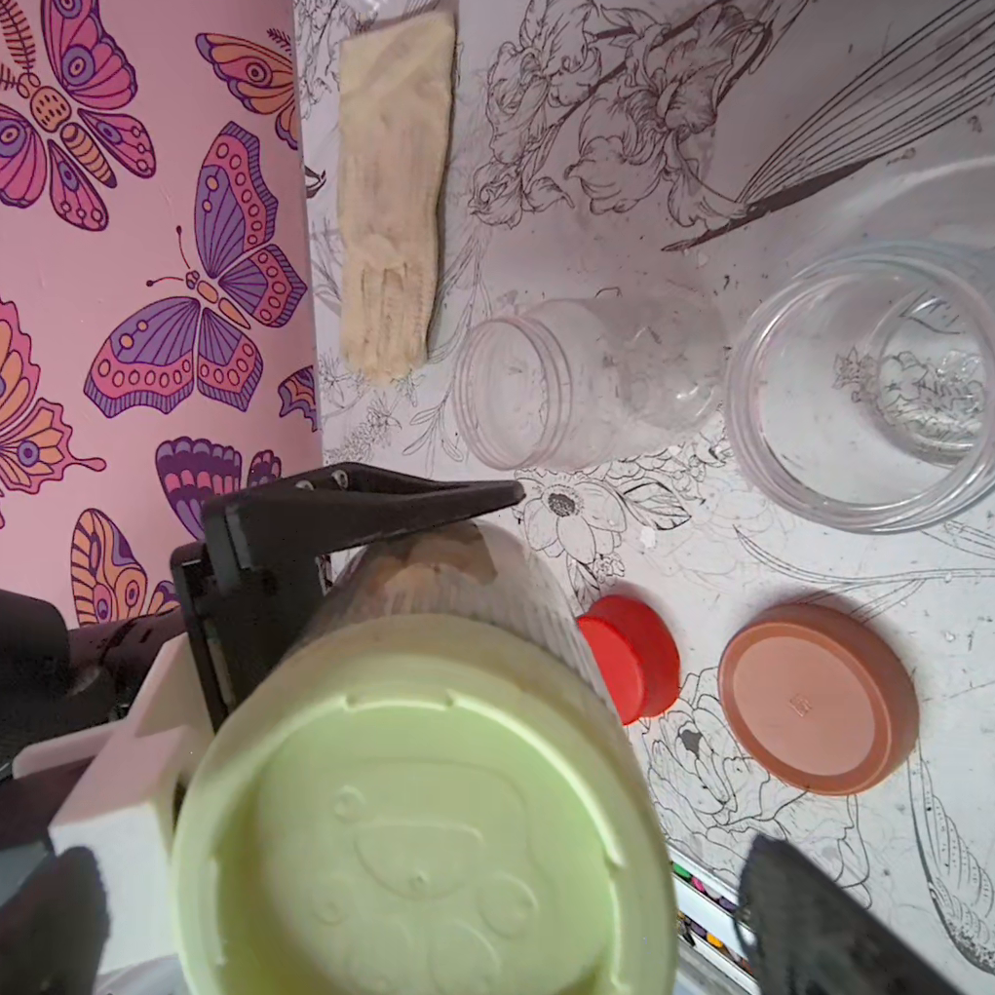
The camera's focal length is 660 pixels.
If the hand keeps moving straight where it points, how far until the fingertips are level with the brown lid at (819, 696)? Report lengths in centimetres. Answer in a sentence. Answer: That'd be 17.8 cm.
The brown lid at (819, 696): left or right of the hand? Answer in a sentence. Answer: That's right.
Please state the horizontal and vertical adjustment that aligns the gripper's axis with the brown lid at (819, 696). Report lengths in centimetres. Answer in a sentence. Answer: The gripper should go 18.3 cm to the right and 12.1 cm down.
